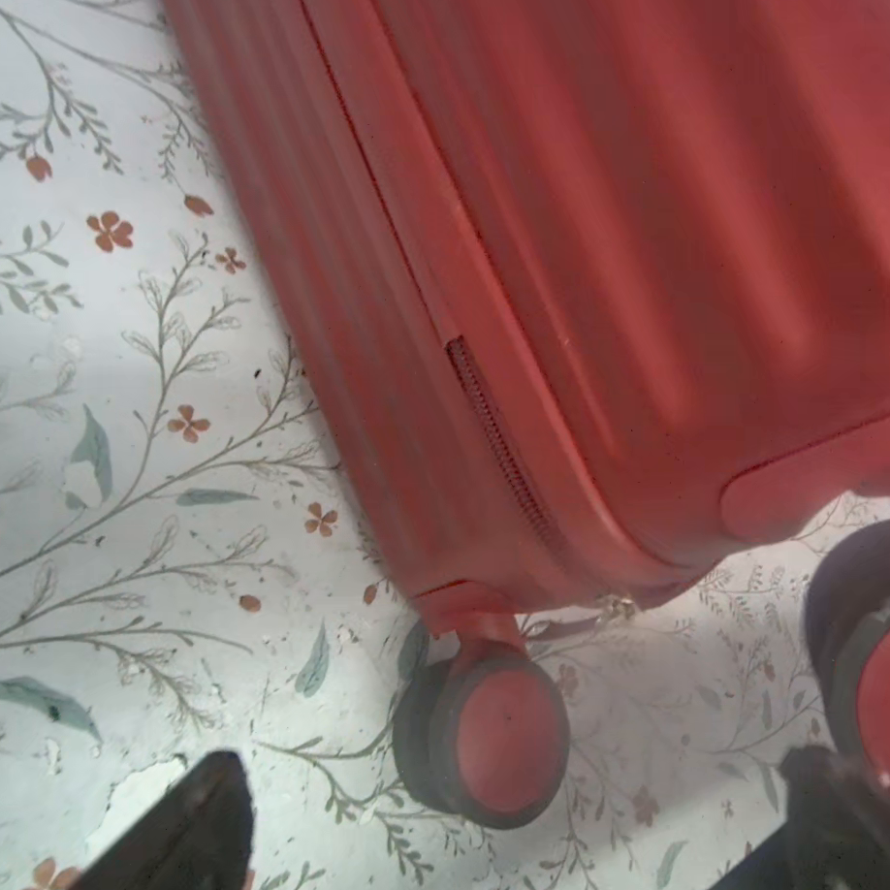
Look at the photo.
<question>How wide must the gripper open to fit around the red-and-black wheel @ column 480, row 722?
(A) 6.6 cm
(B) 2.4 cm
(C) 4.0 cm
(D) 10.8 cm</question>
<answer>A</answer>
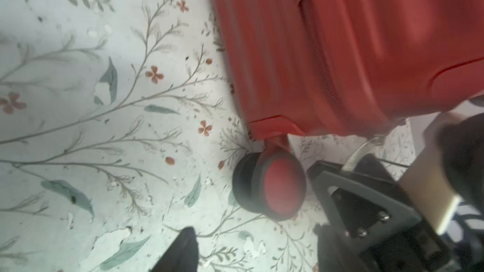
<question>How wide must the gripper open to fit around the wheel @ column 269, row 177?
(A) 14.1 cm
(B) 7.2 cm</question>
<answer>B</answer>
